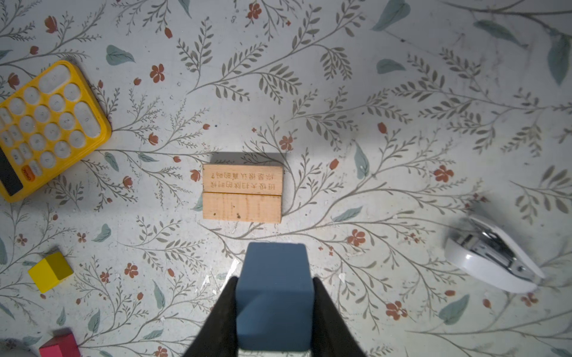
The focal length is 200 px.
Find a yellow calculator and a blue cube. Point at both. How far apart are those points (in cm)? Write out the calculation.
Yellow calculator: pixel (54, 124), depth ≈ 20.3 cm
Blue cube: pixel (275, 286), depth ≈ 7.7 cm
Gap in the image plane ≈ 24.1 cm
Depth gap = 20.3 - 7.7 = 12.6 cm
Total distance = sqrt(gap in the image plane^2 + depth gap^2) = sqrt(24.1^2 + 12.6^2) = 27.2 cm
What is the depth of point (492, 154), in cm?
16.7
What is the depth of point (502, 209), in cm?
17.0
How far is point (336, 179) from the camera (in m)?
0.18
